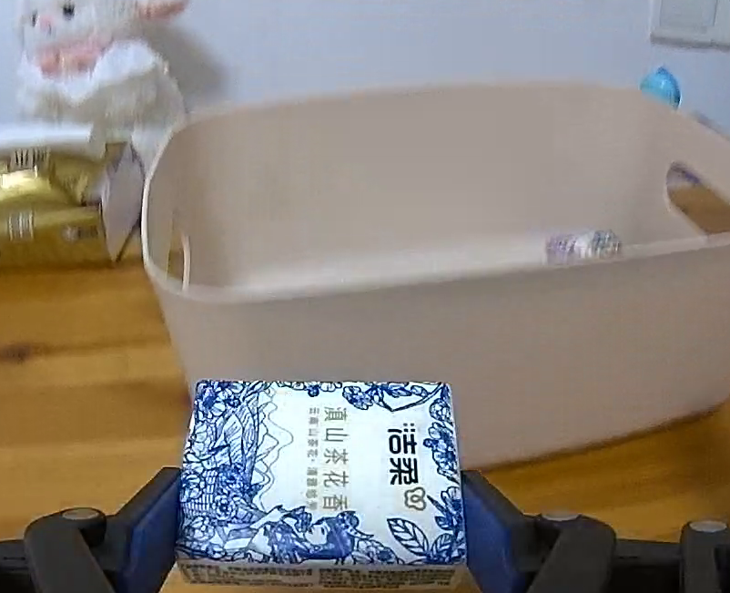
Along the camera's viewing axis, the tissue pack at (321, 476) is 14.0 cm out.
The point at (553, 290) sits 22.9 cm from the camera.
The distance between the lens and the point at (417, 1) is 62.4 cm.
Of the pair the point at (189, 516) and the wooden table at (47, 363), the one farther out is the wooden table at (47, 363).
